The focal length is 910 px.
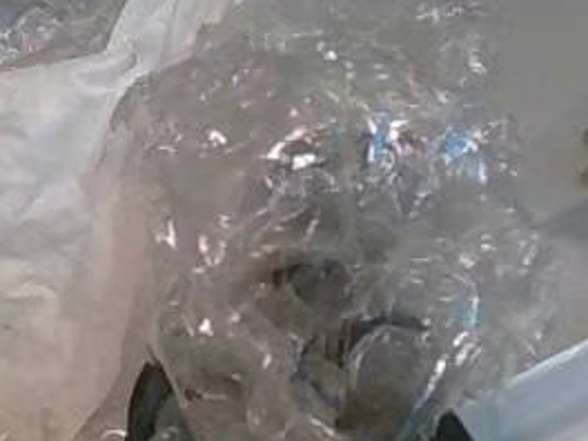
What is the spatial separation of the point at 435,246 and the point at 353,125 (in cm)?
1.2

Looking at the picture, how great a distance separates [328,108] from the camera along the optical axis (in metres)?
0.080

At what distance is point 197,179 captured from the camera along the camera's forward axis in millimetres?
77

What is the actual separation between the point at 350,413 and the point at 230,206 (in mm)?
20

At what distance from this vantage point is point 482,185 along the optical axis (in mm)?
85

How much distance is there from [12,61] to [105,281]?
1.49 inches

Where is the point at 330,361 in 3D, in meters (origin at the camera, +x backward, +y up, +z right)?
(-0.068, -0.011, 0.003)

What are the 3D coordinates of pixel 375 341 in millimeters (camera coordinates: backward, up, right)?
(-70, -9, 6)

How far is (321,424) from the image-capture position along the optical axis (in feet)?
0.209

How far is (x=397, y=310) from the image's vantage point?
0.238 feet

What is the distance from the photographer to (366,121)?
0.080 metres

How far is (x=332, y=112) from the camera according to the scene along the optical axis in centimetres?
8.0

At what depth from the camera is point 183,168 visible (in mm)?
79

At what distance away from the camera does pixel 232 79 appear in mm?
86

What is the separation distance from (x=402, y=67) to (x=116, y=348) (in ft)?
0.146

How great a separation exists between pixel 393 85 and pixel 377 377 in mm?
30

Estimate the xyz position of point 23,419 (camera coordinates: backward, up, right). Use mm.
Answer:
(-110, -25, -34)
